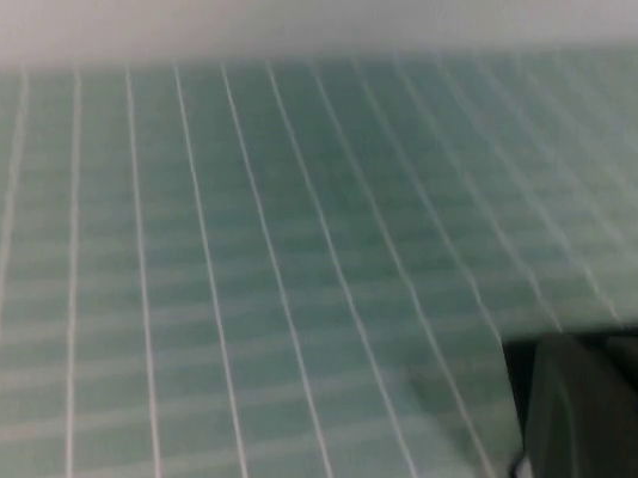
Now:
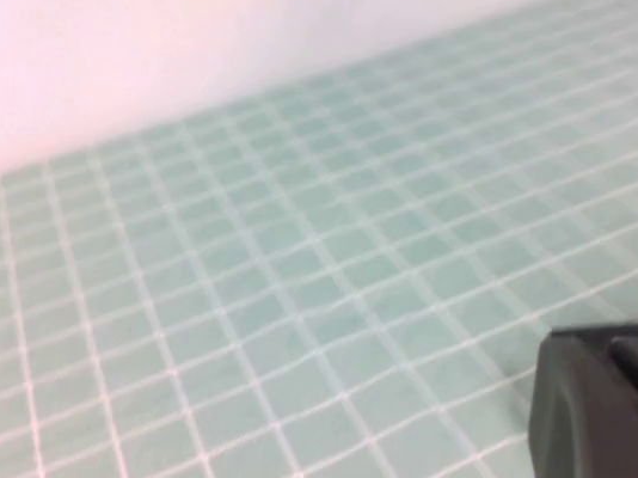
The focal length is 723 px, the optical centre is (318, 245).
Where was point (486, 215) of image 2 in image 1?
[503, 259]
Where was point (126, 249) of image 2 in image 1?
[136, 181]
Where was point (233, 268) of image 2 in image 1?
[239, 236]
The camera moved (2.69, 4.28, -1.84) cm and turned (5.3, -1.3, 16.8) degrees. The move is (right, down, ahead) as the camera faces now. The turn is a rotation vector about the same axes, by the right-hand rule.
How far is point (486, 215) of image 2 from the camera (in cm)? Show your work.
In image 1: (503, 259)
Lens distortion: small
With the camera's turn undone = (503, 259) rotated by (-5.3, 1.3, -16.8) degrees = (527, 268)
Disparity in y = 268 - 215 = 53 px
Pixels from centre = 268 - 245 = 23 px
Depth = (focal length · move down - pixels from centre · move ahead) / disparity = (723 · 4.28 - 23 · (-1.84)) / 53 = (3094.44 - (-42.32)) / 53 = 3136.76 / 53 = 59.2 cm
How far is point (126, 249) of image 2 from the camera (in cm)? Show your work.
In image 1: (136, 181)
Lens distortion: small
With the camera's turn undone = (136, 181) rotated by (-5.3, 1.3, -16.8) degrees = (152, 300)
Disparity in y = 300 - 249 = 51 px
Pixels from centre = 300 - 245 = 55 px
Depth = (focal length · move down - pixels from centre · move ahead) / disparity = (723 · 4.28 - 55 · (-1.84)) / 51 = (3094.44 - (-101.2)) / 51 = 3195.64 / 51 = 62.7 cm
